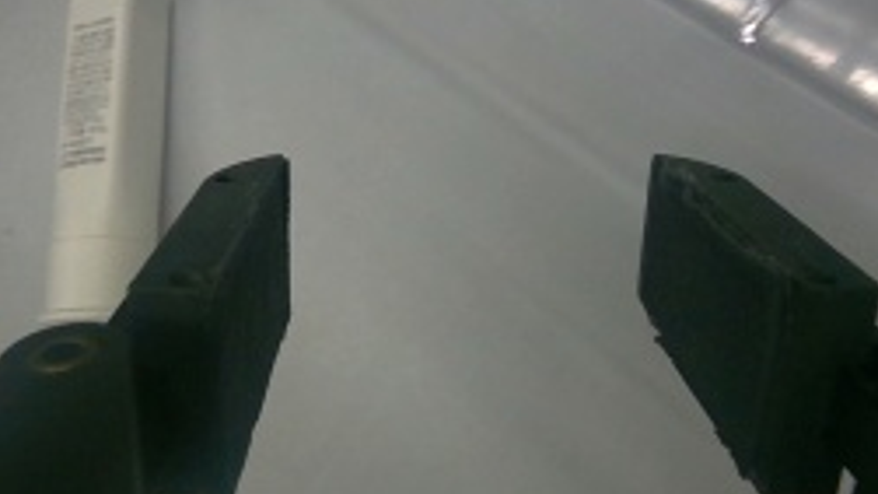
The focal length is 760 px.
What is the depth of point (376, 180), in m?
0.182
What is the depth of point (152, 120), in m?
0.201
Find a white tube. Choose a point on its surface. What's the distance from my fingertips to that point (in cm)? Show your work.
Where the fingertips would meet: at (460, 211), depth ≈ 11.2 cm
White tube: at (110, 141), depth ≈ 19.1 cm
Ahead = object depth - fingertip depth = 19.1 - 11.2 = 7.9 cm
Right of the fingertips ≈ -8.2 cm
Down from the fingertips ≈ -1.3 cm
Total distance = √(ahead² + right² + down²) = √(7.9² + (-8.2)² + (-1.3)²) = 11.5 cm
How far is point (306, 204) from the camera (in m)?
0.186
